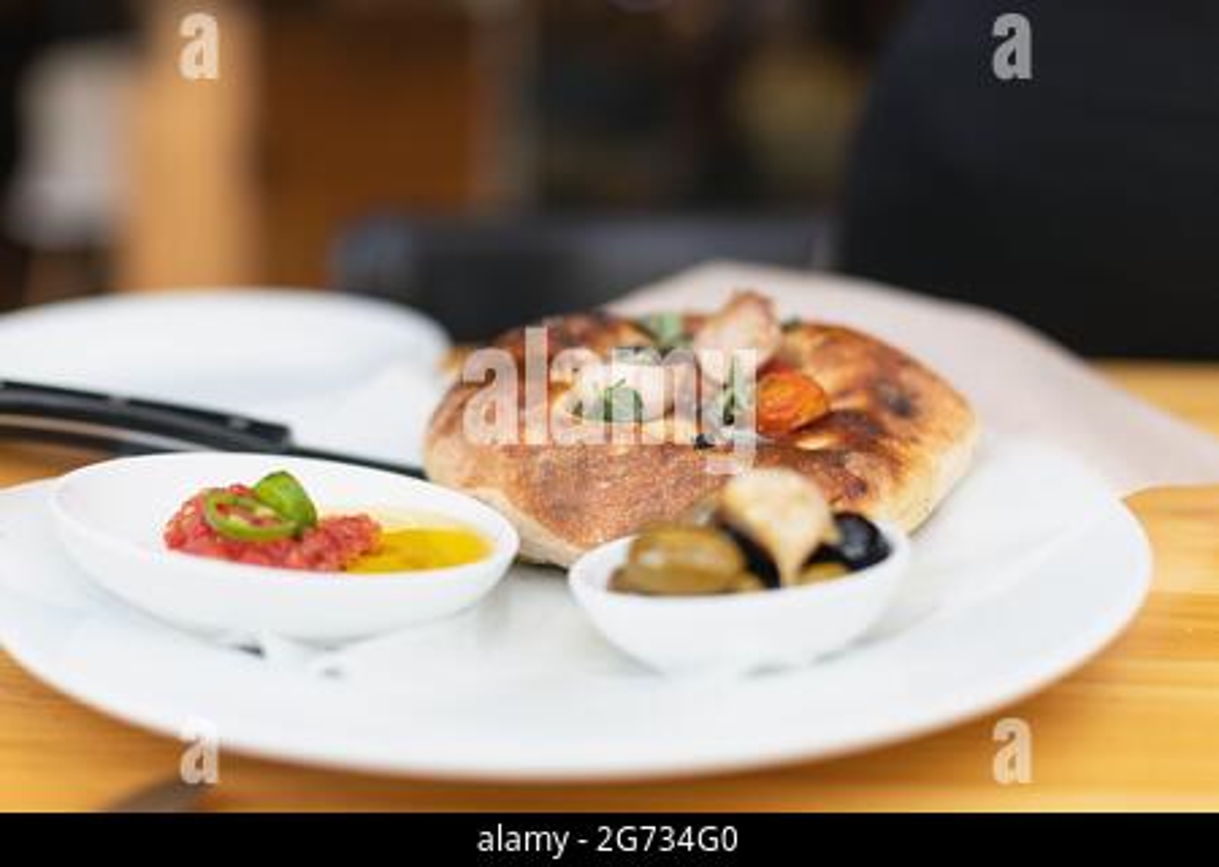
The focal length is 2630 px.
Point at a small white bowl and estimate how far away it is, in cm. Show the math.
Pixel: (264, 594)
Edge pixels: (58, 524), (502, 573)
Apparent span = √((502 - 58)² + (573 - 524)²) = 447 px
Actual span ≈ 10.1 cm
Distance from the camera = focal length · actual span / apparent span = 2630 · 10.1 / 447 = 59.4 cm
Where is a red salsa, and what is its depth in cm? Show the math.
Pixel: (285, 551)
Edge pixels: (166, 526), (375, 545)
Apparent span = √((375 - 166)² + (545 - 526)²) = 210 px
Actual span ≈ 4.9 cm
Distance from the camera = focal length · actual span / apparent span = 2630 · 4.9 / 210 = 61.4 cm
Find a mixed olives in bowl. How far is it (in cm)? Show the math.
Pixel: (743, 581)
Edge pixels: (581, 605), (908, 554)
Apparent span = √((908 - 581)² + (605 - 554)²) = 331 px
Actual span ≈ 7.3 cm
Distance from the camera = focal length · actual span / apparent span = 2630 · 7.3 / 331 = 58.0 cm
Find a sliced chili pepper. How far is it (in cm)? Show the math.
Pixel: (245, 518)
Edge pixels: (204, 505), (293, 535)
Apparent span = √((293 - 204)² + (535 - 505)²) = 94 px
Actual span ≈ 2.2 cm
Distance from the camera = focal length · actual span / apparent span = 2630 · 2.2 / 94 = 61.6 cm
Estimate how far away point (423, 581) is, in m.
0.589
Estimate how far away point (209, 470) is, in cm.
66.1
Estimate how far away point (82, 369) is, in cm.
86.6
